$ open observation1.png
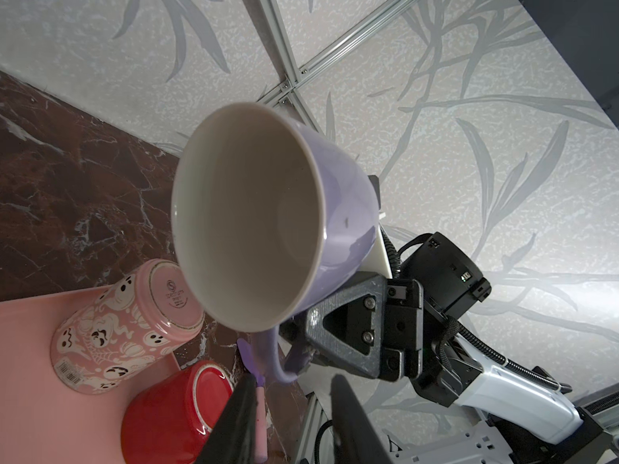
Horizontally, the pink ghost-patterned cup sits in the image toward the left.
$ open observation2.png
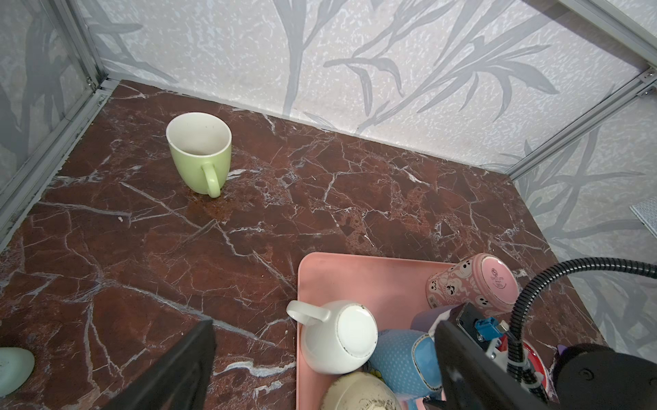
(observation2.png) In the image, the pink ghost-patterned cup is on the right.
